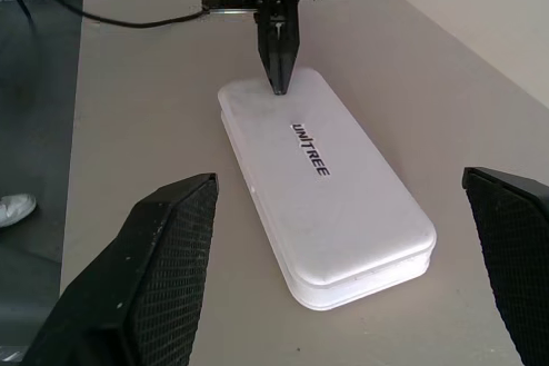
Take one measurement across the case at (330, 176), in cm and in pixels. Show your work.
Real span ≈ 9.0 cm
Opposite edges: (256, 207), (382, 156)
Apparent span = √((382 - 256)² + (207 - 156)²) = 136 px
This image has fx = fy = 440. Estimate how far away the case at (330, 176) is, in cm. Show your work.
Distance = focal length · real span / apparent span = 440 · 9.0 / 136 = 29.1 cm
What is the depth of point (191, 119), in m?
0.356
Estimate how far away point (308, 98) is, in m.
0.343
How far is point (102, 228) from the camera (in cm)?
27.6
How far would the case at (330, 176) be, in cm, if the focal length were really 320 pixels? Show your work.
Distance = focal length · real span / apparent span = 320 · 9.0 / 136 = 21.2 cm
